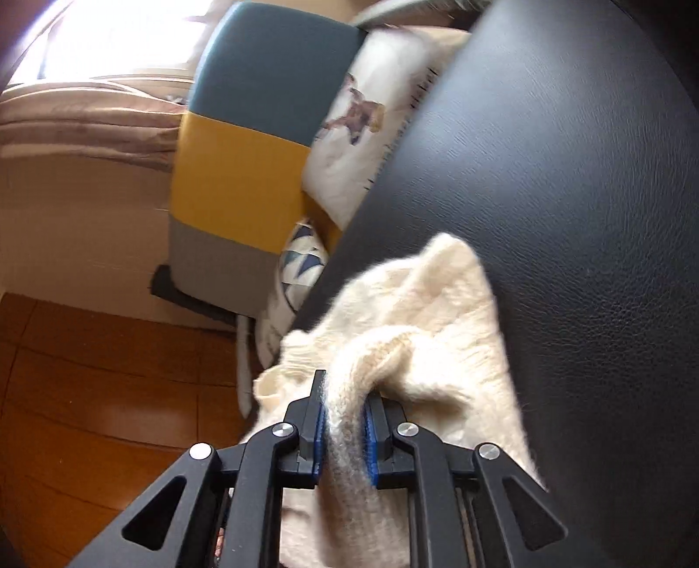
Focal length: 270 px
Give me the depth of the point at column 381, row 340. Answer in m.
about 0.106 m

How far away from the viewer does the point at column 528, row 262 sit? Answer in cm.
about 8.2 cm

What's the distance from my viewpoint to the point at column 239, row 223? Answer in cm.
about 78.7 cm

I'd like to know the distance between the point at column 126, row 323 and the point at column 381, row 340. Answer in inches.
about 70.1 in

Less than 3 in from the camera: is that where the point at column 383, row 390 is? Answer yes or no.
no

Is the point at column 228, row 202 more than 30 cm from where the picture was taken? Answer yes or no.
yes

